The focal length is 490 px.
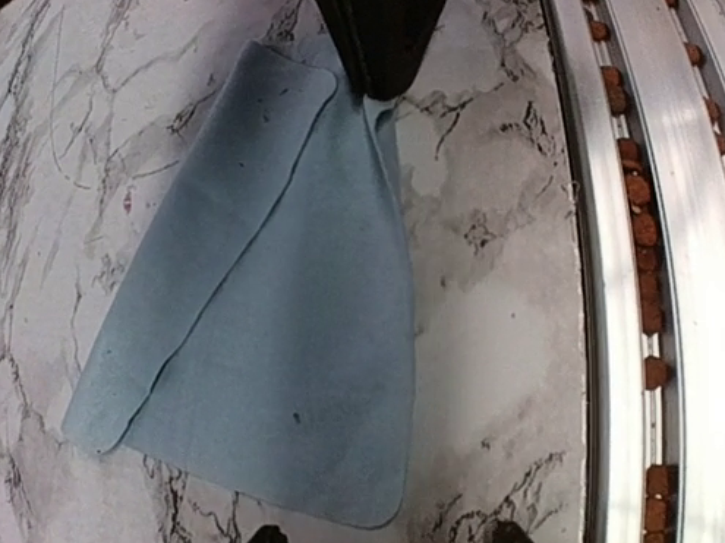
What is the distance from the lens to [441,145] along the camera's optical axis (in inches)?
5.07

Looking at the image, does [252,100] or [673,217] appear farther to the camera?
[252,100]

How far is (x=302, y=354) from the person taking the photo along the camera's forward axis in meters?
0.122

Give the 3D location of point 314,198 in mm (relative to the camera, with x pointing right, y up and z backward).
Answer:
(-13, 20, -136)

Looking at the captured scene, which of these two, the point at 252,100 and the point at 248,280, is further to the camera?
the point at 252,100

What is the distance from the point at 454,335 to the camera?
4.37 inches

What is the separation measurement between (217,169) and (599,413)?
5.10 inches

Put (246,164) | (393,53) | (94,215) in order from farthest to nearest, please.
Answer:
1. (94,215)
2. (246,164)
3. (393,53)

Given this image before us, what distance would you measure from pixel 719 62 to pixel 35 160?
0.283m

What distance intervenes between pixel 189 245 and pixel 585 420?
0.394ft

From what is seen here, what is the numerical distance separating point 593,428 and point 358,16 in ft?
0.358

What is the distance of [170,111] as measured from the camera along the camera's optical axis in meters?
0.174

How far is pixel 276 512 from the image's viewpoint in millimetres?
110

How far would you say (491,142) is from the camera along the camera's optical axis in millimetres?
124

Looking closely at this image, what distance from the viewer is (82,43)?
0.231m

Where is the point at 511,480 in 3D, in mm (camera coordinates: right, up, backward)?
(32, -45, -96)

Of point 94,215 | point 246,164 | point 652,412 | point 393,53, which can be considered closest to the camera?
point 652,412

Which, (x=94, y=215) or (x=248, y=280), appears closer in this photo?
(x=248, y=280)

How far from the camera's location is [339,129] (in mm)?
141

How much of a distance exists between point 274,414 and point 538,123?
0.102m

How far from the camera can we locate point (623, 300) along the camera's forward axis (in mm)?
102

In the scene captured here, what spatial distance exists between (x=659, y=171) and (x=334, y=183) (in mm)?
88

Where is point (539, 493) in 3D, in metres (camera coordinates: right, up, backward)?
(0.037, -0.047, -0.093)
